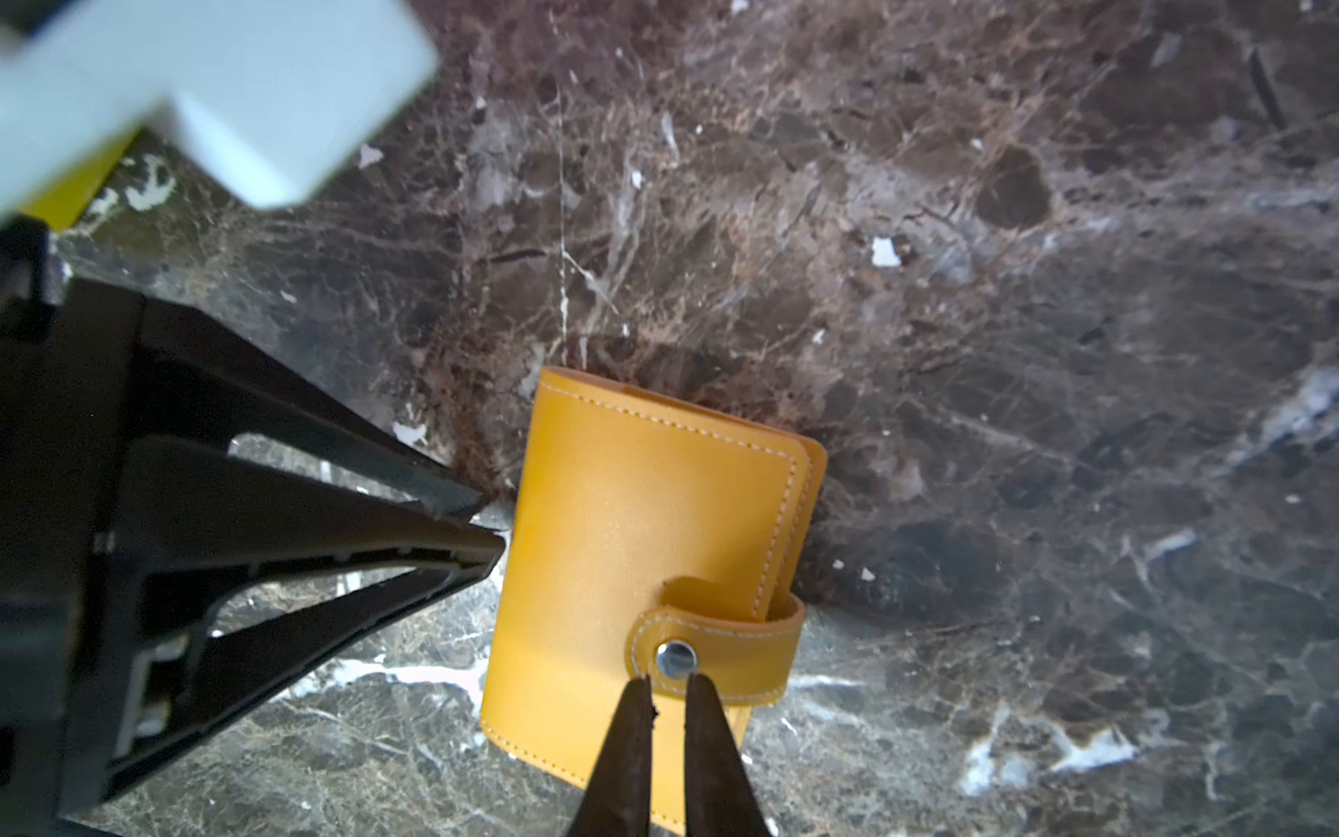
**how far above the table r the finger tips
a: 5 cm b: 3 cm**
a

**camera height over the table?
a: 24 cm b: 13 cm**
b

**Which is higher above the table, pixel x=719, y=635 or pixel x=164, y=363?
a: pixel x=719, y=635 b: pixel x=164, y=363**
b

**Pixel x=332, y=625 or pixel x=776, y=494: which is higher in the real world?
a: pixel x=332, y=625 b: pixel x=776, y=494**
a

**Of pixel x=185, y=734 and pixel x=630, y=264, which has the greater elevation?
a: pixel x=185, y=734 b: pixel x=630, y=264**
a

